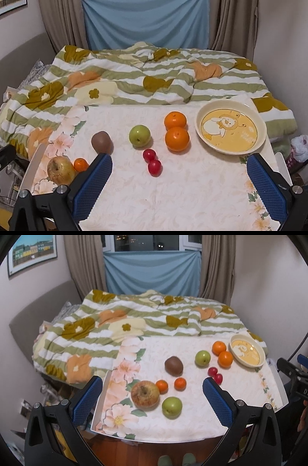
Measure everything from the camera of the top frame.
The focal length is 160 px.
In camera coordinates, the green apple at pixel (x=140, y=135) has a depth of 0.367 m.
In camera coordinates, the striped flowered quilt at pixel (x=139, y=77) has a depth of 0.920 m.
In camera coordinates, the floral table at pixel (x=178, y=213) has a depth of 0.267 m.
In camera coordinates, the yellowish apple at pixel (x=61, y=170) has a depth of 0.266 m.
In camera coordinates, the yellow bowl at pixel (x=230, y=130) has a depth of 0.424 m.
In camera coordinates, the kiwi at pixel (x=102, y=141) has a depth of 0.358 m.
